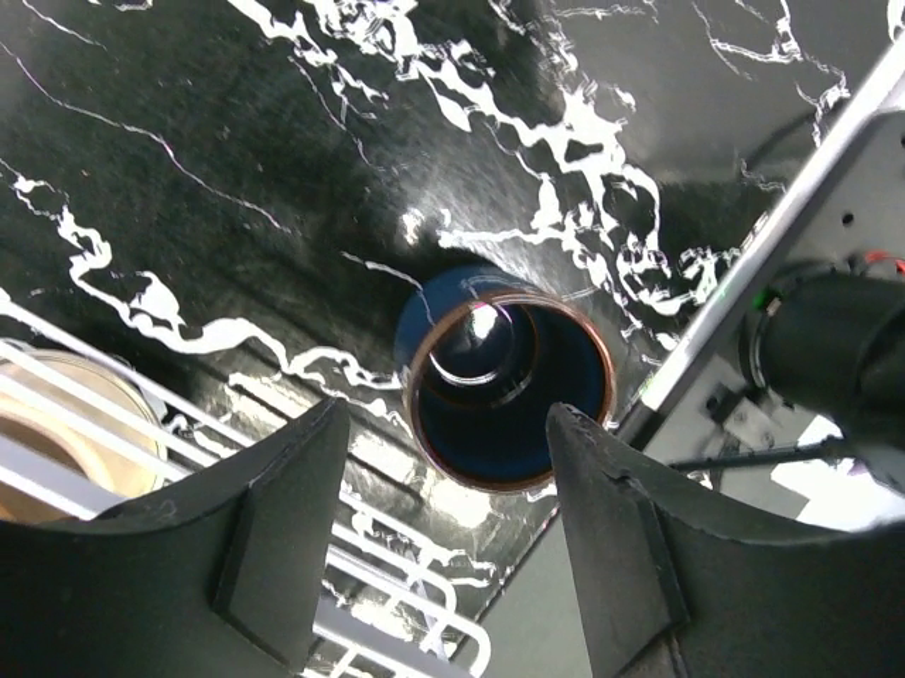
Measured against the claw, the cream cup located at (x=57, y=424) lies left.
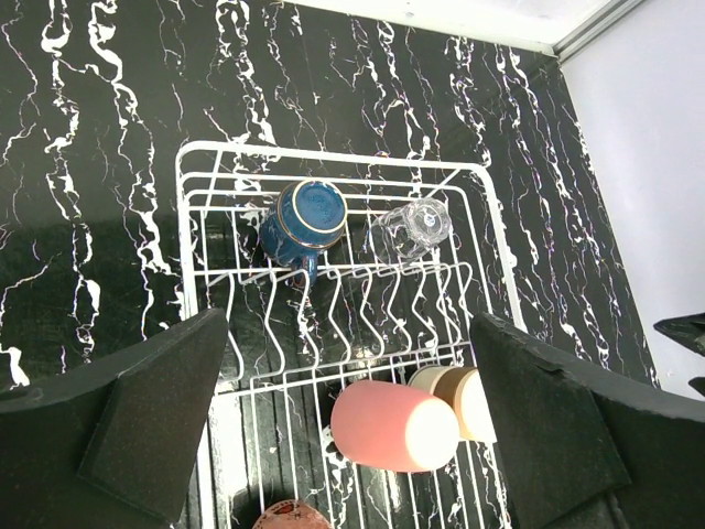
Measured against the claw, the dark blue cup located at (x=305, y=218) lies left.
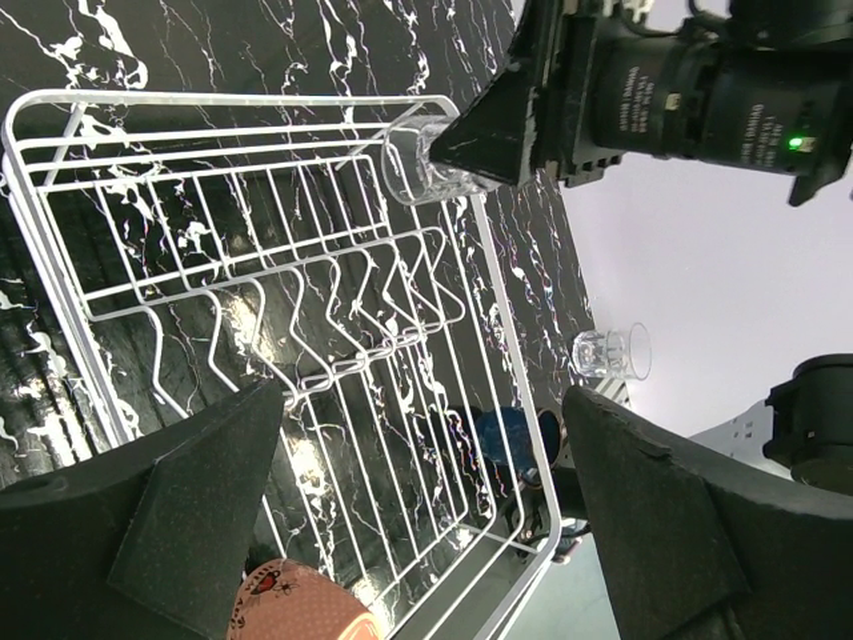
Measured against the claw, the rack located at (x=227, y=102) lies left.
